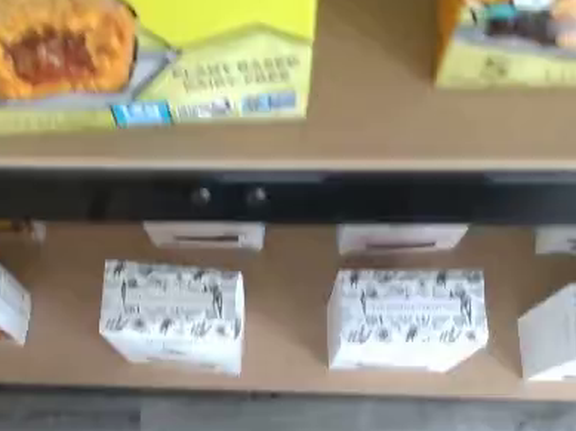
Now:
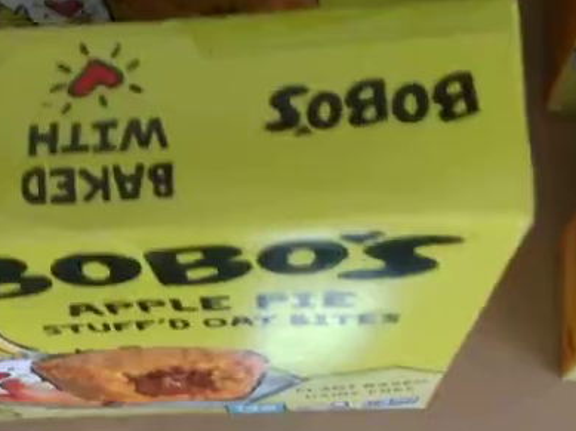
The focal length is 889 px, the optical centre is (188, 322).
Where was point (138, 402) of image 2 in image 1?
[21, 95]
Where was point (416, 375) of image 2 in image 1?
[286, 48]
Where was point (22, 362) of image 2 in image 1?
out of view
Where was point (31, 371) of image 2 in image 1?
out of view
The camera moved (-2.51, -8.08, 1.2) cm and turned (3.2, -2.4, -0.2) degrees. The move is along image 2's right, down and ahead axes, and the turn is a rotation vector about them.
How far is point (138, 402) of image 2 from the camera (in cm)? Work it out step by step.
Same point in image 1: (21, 95)
Lens distortion: small
Without the rotation = (21, 95) rotated by (-3.2, 2.4, 0.2) degrees = (62, 148)
Parallax in y = 148 - 402 = -254 px
Pixels from centre = 148 - 322 = -174 px
Depth = (focal length · move down - pixels from centre · move ahead) / parallax = (889 · (-8.08) - (-174) · 1.2) / (-254) = (-7183.12 - (-208.8)) / (-254) = -6974.32 / (-254) = 27.5 cm
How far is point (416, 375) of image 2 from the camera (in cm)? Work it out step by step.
Same point in image 1: (286, 48)
Lens distortion: small
Without the rotation = (286, 48) rotated by (-3.2, 2.4, 0.2) degrees = (323, 101)
Parallax in y = 101 - 375 = -274 px
Pixels from centre = 101 - 322 = -221 px
Depth = (focal length · move down - pixels from centre · move ahead) / parallax = (889 · (-8.08) - (-221) · 1.2) / (-274) = (-7183.12 - (-265.2)) / (-274) = -6917.92 / (-274) = 25.2 cm
